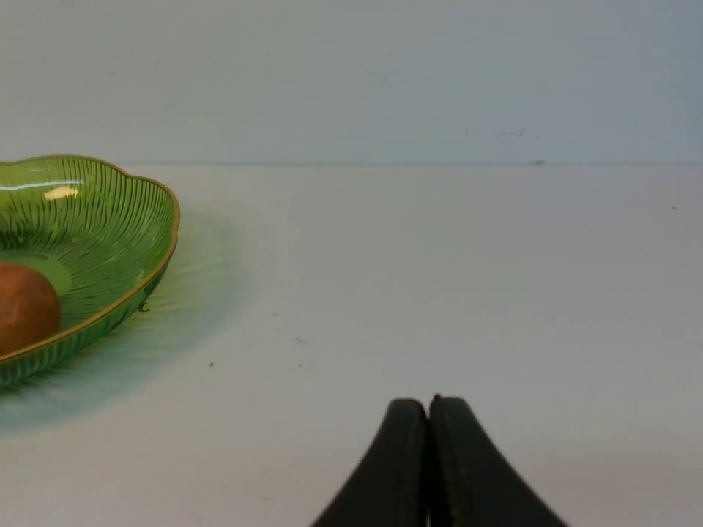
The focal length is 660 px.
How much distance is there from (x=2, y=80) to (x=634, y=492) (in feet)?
1.906

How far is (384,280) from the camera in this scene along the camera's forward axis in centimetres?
46.2

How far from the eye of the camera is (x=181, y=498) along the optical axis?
0.320 m

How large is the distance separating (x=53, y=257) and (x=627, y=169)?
485 millimetres

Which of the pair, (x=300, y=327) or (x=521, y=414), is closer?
(x=521, y=414)

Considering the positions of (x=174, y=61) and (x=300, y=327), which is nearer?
(x=300, y=327)

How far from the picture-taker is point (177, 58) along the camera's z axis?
22.65 inches

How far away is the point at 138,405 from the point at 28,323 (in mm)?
74

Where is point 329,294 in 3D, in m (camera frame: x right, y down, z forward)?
(-0.014, 0.021, 0.449)

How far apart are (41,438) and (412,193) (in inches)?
13.12

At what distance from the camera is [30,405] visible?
0.373 m

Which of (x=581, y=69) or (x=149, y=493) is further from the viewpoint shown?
(x=581, y=69)

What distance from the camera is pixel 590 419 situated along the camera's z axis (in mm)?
351

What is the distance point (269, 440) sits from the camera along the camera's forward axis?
347 millimetres

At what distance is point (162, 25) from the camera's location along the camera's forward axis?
561 millimetres

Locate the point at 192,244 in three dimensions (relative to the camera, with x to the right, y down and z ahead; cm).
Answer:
(-11.8, -1.4, 50.8)

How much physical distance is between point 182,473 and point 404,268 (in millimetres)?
211

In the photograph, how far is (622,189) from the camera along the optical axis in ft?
1.854

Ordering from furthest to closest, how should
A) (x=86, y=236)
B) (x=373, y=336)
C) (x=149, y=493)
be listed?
(x=86, y=236)
(x=373, y=336)
(x=149, y=493)

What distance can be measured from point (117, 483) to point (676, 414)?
291 mm

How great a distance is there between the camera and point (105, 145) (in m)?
0.625

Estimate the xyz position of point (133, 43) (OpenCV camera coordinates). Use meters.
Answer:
(-0.178, -0.181, 0.571)

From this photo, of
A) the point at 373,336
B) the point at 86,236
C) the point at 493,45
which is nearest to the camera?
the point at 373,336
